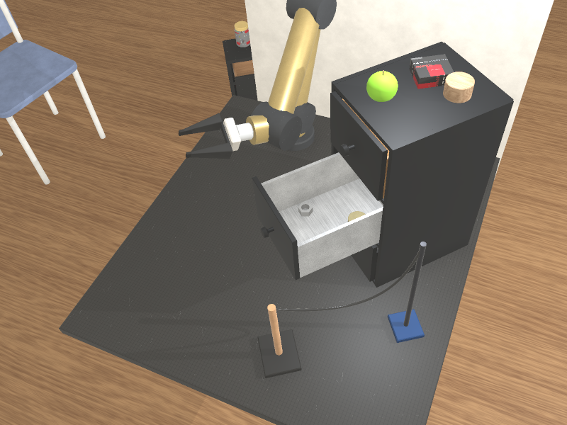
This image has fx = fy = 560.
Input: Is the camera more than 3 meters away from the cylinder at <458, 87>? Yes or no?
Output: no
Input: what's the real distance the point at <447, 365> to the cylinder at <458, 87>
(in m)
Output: 1.24 meters
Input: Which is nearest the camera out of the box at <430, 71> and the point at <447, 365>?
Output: the box at <430, 71>
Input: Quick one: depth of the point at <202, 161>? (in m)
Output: 1.80 meters
